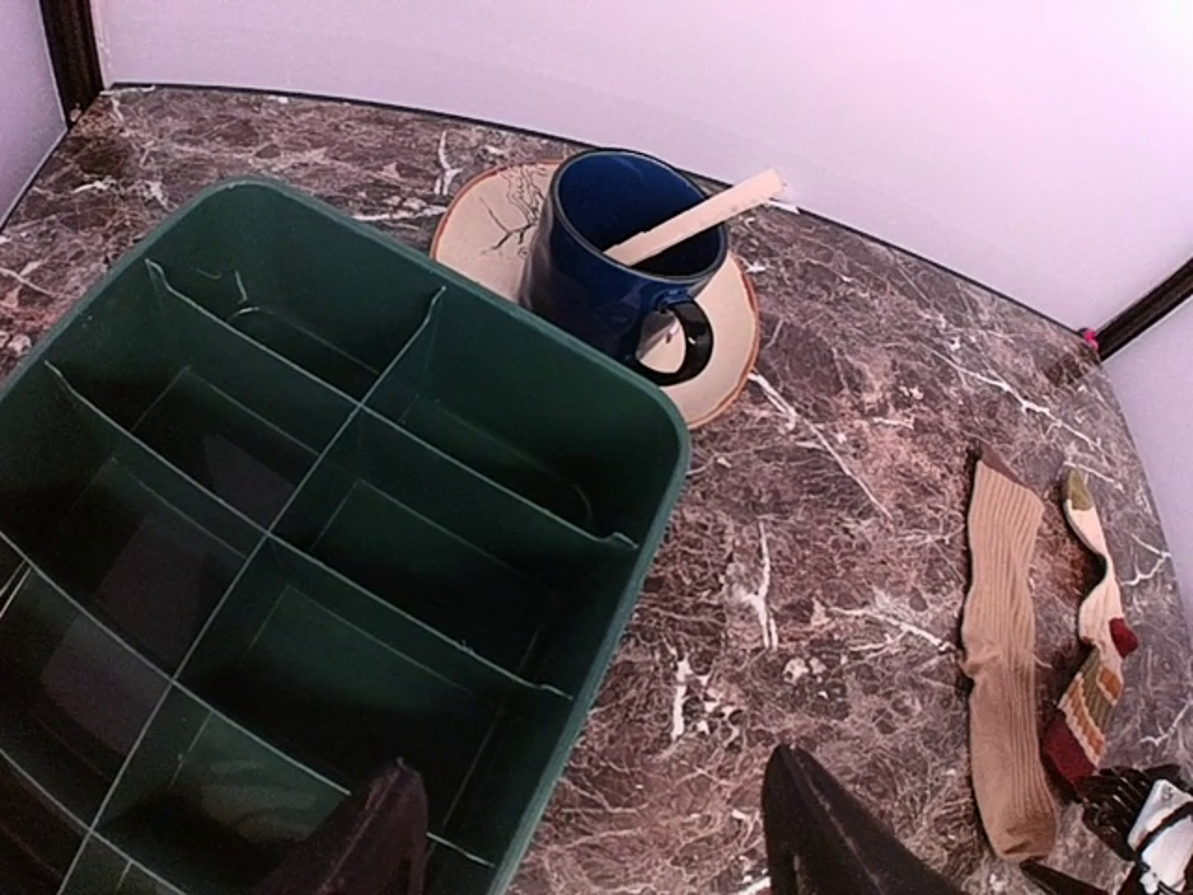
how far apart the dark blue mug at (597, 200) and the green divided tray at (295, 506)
Approximately 210mm
